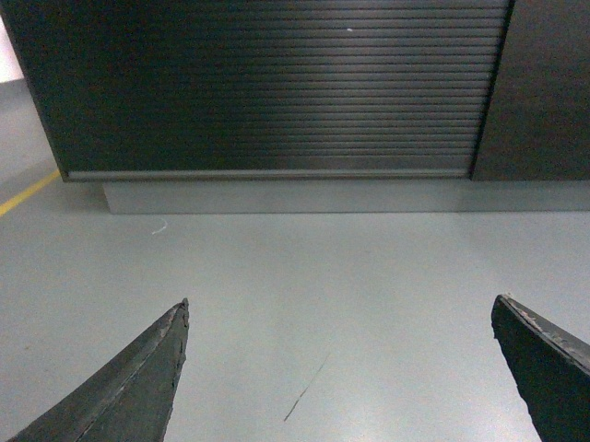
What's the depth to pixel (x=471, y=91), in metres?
1.103
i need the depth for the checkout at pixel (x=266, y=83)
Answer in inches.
42.5
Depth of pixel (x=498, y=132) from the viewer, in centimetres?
113.6
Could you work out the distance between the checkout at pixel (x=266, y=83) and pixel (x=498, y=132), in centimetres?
71.9
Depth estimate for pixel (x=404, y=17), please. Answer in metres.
0.996
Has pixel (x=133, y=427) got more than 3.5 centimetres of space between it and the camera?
yes
